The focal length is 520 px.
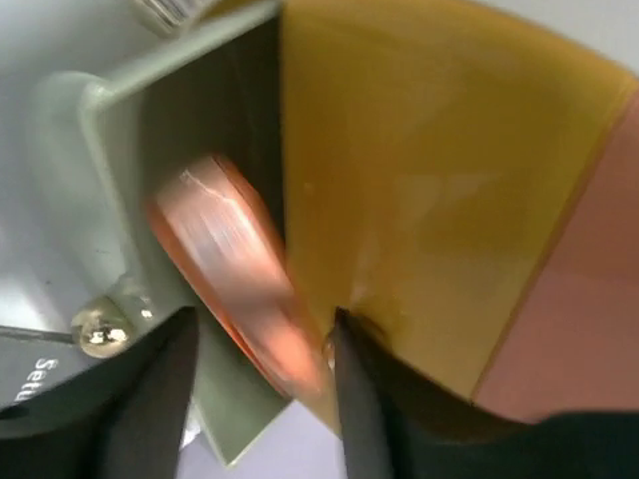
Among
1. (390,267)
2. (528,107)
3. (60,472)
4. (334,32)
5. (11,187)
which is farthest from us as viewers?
(11,187)

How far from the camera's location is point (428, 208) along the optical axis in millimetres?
131

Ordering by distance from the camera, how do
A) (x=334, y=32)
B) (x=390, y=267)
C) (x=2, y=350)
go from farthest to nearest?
(x=2, y=350) > (x=390, y=267) > (x=334, y=32)

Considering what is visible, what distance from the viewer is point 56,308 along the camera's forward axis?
24.4 cm

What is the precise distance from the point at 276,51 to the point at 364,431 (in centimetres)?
9.8

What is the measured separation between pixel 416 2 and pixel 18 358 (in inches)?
8.88

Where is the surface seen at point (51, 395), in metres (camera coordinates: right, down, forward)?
(-0.043, 0.025, 0.080)

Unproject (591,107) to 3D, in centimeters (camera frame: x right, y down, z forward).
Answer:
(4.8, -2.3, 9.6)

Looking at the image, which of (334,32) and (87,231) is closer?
(334,32)

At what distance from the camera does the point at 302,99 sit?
0.458 feet

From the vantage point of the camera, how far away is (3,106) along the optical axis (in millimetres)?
181

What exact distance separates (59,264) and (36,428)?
0.194 metres

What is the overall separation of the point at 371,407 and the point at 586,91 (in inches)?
2.68

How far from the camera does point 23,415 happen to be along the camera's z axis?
68 mm

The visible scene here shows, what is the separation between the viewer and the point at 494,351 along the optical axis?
14.4 cm

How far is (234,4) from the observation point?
0.144m

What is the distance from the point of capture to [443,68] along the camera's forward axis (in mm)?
109

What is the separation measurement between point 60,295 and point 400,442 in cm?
21.7

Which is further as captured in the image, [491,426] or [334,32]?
[334,32]

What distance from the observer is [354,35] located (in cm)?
12.0

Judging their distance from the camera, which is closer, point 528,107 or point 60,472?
point 60,472

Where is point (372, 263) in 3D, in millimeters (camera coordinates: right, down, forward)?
(16, 7, 156)
